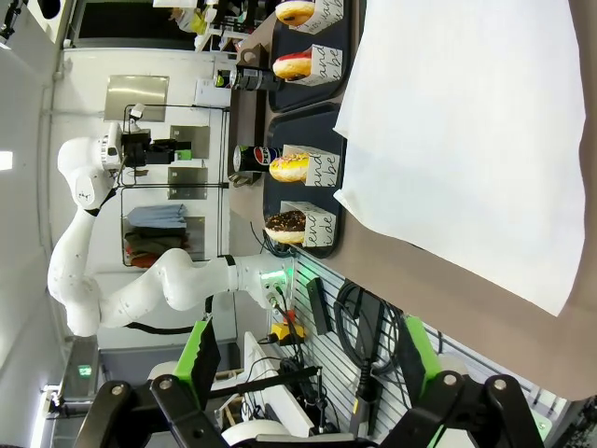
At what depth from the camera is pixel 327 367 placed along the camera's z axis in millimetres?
870

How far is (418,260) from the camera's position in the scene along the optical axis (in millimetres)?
384

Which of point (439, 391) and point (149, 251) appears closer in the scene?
point (439, 391)

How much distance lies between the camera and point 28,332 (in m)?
2.714

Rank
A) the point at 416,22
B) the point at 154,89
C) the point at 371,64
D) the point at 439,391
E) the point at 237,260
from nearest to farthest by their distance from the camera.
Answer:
1. the point at 439,391
2. the point at 416,22
3. the point at 371,64
4. the point at 237,260
5. the point at 154,89

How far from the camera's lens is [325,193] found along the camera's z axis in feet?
1.874

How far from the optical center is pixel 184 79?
376.6cm

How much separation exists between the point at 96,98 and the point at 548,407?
4613 mm

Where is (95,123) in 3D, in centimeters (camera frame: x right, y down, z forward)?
(-250.4, -131.5, 348.6)

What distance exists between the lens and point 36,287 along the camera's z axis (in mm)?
3047

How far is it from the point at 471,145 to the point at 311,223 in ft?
0.955

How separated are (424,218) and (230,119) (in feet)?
3.073

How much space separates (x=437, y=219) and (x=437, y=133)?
91 mm

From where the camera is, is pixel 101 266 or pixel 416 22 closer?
pixel 416 22

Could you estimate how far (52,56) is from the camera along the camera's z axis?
2.976 meters

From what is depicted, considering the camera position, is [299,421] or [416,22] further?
[299,421]

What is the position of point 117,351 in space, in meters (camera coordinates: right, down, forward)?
(-2.486, 1.648, 3.945)

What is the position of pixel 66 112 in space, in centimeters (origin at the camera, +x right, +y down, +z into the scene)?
(-289.1, -146.9, 331.5)

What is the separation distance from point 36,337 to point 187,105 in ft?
10.992

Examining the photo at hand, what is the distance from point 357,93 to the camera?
40.6cm

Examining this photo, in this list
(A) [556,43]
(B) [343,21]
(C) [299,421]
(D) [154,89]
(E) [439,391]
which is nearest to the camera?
(E) [439,391]

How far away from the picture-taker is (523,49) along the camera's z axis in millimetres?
222

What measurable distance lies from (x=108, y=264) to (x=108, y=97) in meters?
2.100
